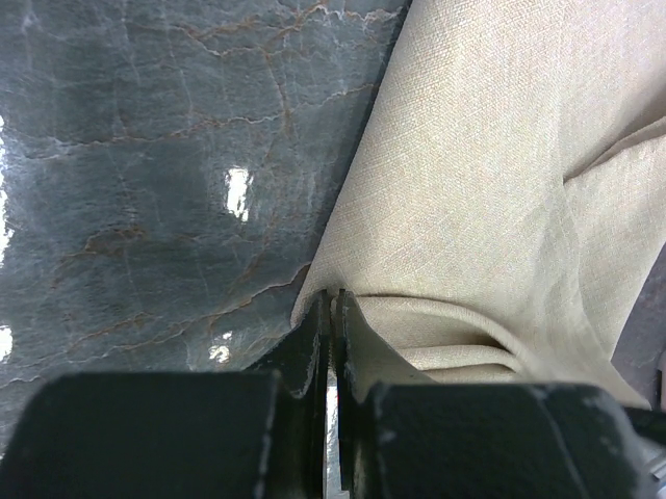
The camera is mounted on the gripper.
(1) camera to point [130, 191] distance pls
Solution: roughly 0.110 m
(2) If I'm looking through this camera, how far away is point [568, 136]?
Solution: roughly 0.192 m
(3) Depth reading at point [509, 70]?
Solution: roughly 0.156 m
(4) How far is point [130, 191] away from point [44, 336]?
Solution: roughly 0.046 m
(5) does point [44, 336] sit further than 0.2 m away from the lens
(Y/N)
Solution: N
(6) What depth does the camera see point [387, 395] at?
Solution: roughly 0.033 m
